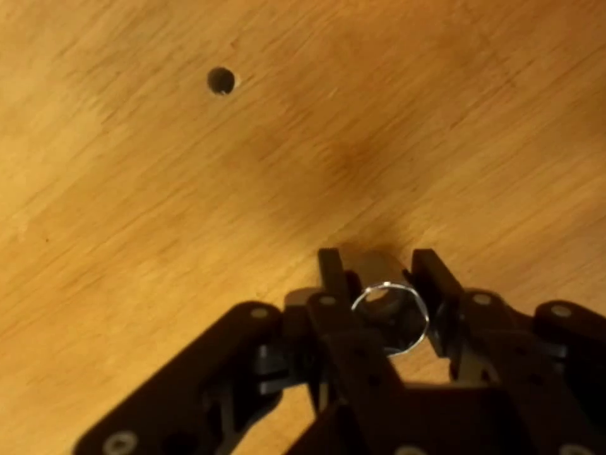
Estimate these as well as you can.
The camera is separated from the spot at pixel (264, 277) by 18.5 cm.
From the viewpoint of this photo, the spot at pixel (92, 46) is 16.0 cm away.
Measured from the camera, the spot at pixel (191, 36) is 15.9 cm away.
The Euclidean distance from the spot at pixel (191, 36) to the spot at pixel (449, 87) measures 9.1 cm.
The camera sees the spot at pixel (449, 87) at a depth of 16.3 cm.
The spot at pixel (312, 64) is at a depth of 16.1 cm.
